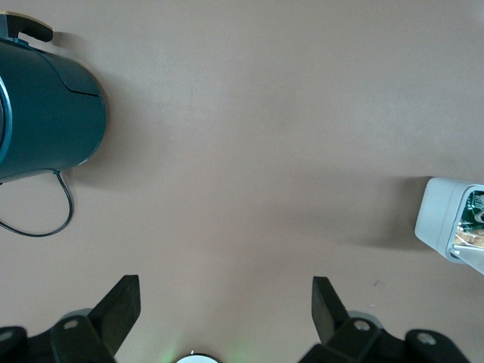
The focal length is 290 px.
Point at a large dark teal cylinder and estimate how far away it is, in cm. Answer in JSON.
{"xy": [53, 113], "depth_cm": 43.9}
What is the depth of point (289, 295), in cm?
68.9
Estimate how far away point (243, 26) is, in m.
0.576
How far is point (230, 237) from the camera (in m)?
0.663
